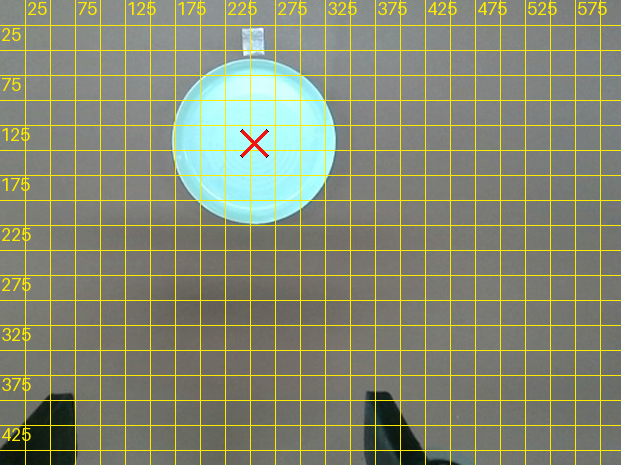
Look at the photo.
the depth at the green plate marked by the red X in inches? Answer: 22.5 inches.
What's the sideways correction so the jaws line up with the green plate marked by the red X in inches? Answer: Right 0.5 inches.
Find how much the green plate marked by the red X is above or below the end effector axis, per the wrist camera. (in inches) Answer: Up 4.4 inches.
